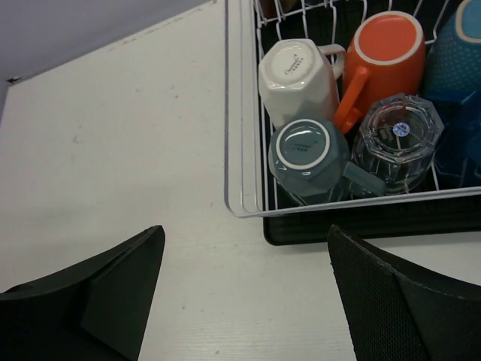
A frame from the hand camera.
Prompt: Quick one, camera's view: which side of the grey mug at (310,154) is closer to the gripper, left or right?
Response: left

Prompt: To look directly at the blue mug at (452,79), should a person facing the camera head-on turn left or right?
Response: left

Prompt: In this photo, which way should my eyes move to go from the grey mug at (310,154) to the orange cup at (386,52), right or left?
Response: right

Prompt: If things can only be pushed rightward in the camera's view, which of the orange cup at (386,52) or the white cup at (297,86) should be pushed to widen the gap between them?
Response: the orange cup

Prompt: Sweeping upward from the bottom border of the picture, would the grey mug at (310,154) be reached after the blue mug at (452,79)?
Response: no

